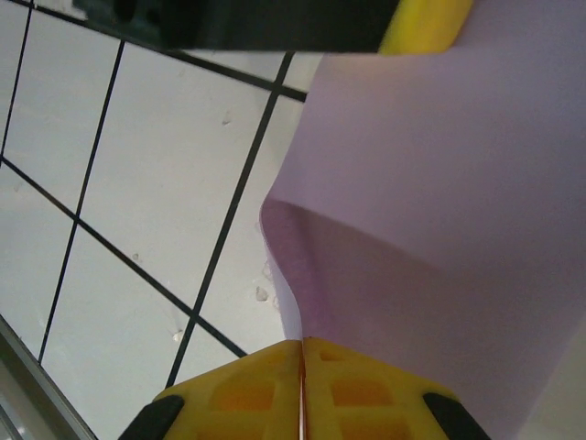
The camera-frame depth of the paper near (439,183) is eleven centimetres.
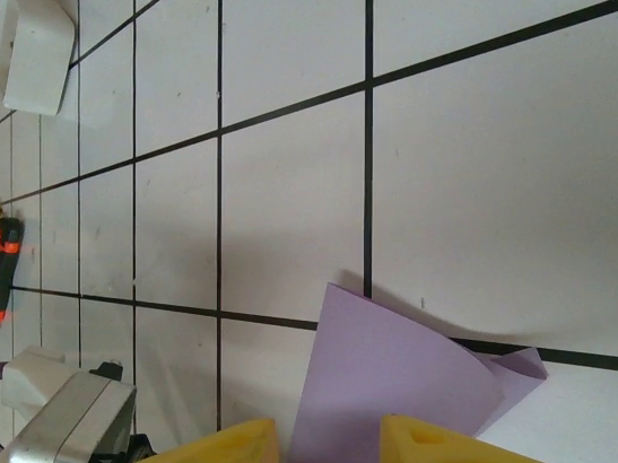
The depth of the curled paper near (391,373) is seventeen centimetres.
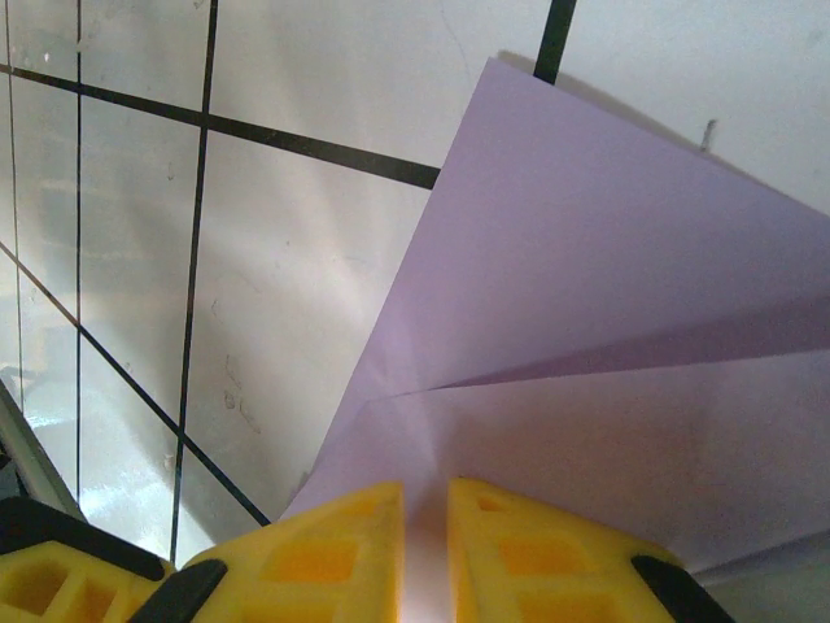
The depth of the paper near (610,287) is seven centimetres.
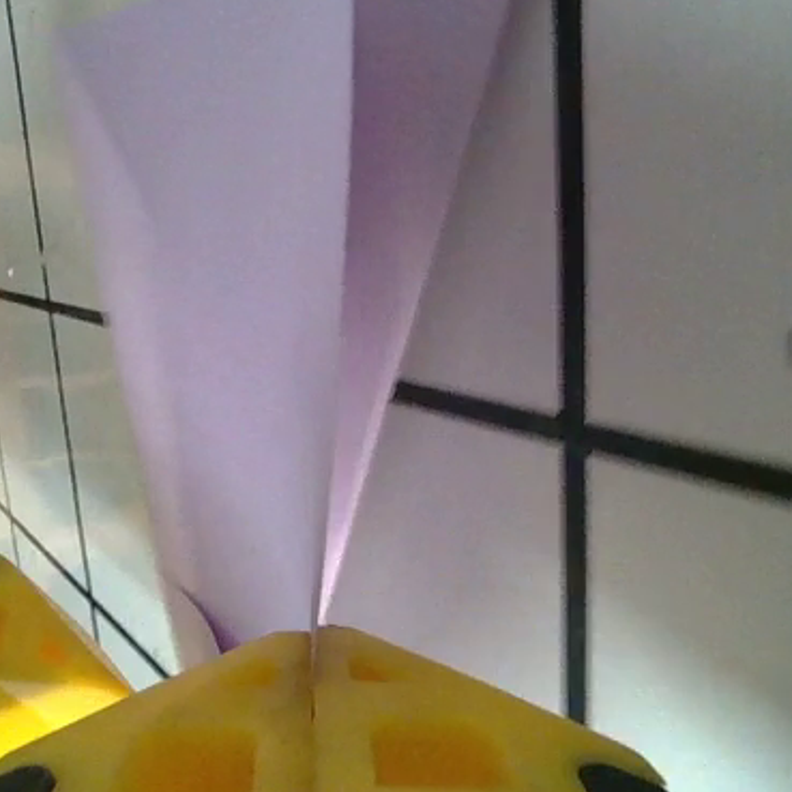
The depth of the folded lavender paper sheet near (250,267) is fourteen centimetres.
